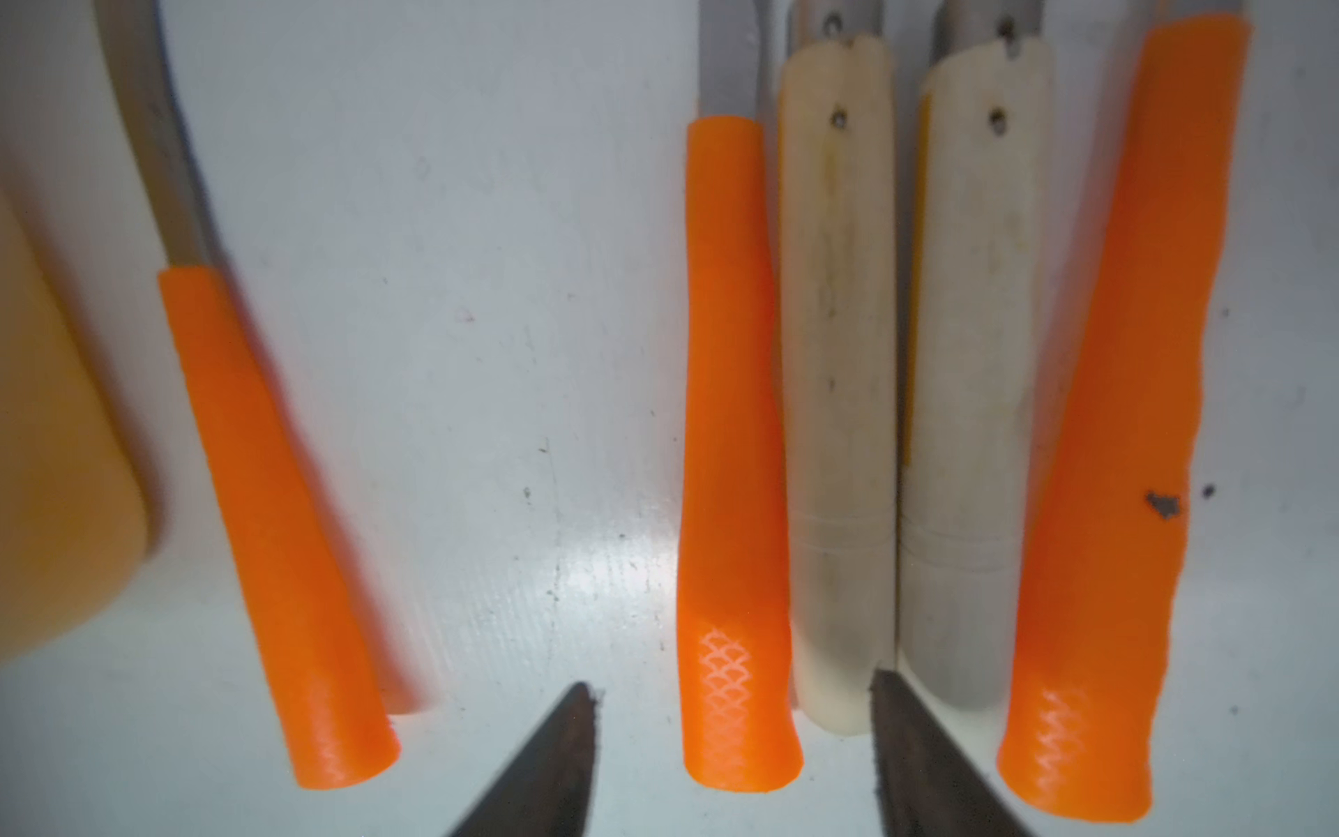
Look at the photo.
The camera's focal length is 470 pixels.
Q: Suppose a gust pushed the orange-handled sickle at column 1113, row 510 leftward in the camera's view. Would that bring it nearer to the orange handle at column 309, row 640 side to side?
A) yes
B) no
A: A)
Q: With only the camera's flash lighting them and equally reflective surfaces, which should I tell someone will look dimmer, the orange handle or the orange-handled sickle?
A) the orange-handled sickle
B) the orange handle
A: B)
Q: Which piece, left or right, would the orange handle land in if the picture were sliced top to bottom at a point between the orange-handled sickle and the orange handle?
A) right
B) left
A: B)
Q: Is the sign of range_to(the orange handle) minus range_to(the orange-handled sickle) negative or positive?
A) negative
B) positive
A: B)
